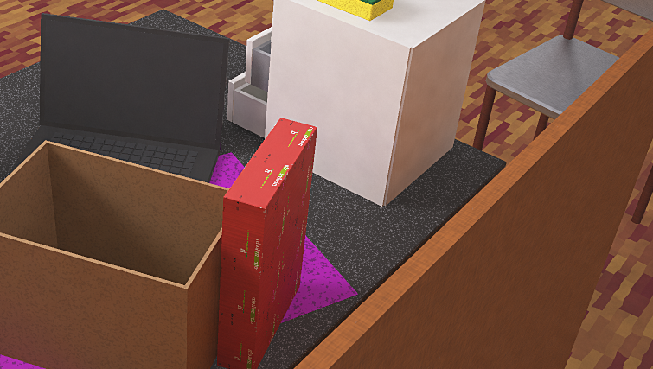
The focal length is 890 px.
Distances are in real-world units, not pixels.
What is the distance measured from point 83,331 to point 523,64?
1.673m

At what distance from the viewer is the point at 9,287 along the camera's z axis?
111.3 centimetres

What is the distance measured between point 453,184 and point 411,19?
335 millimetres

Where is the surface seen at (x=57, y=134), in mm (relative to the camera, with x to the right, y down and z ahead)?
(-487, -91, 1607)

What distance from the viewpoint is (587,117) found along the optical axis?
103.5 cm

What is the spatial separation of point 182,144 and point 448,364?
80.2 cm

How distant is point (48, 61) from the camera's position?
1586 mm

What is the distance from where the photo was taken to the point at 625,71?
3.637 ft

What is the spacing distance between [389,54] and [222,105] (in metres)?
0.352

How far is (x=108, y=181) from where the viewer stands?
1.235 metres

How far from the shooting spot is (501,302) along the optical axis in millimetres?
1073

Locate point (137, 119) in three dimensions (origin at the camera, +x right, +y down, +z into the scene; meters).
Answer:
(-0.344, -0.118, 1.611)

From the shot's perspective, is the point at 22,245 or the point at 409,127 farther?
the point at 409,127

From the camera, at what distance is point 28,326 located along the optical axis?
1146 millimetres

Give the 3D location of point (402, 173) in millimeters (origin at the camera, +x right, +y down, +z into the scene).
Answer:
(133, -20, 1558)

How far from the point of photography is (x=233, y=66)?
6.222ft

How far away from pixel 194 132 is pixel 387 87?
0.390 m

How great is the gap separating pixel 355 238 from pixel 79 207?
0.454 meters

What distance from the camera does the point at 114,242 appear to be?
4.259ft

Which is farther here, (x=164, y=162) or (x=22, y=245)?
(x=164, y=162)
